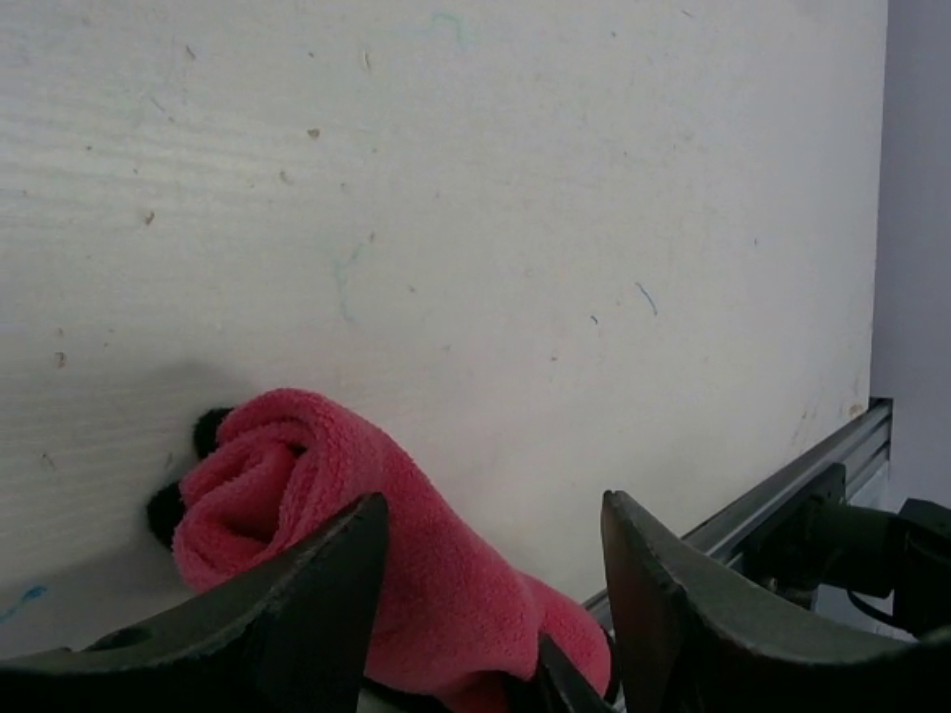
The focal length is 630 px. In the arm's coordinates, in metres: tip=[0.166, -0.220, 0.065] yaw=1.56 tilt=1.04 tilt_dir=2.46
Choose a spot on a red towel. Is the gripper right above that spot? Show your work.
Red towel: at (460, 617)
Going straight down, the gripper lands at: (436, 484)
Gap right in the image ≈ -0.002 m
Gap up in the image ≈ -0.032 m
Image right, in the arm's axes = (cos(yaw), sin(yaw)) = (cos(1.56), sin(1.56)) = (0.011, 1.000)
Image up, in the arm's axes = (-sin(yaw), cos(yaw)) = (-1.000, 0.011)
Move = gap right × image right + gap up × image up = -0.002 × (0.011, 1.000) + (-0.032) × (-1.000, 0.011) = (0.032, -0.002) m
Target = tip + move = (0.166, -0.220) + (0.032, -0.002) = (0.198, -0.222) m
Distance to move = √(0.032² + (-0.002)²) = 0.032 m
Lined up (within 0.02 m)? 0.032 ≥ 0.02, so no
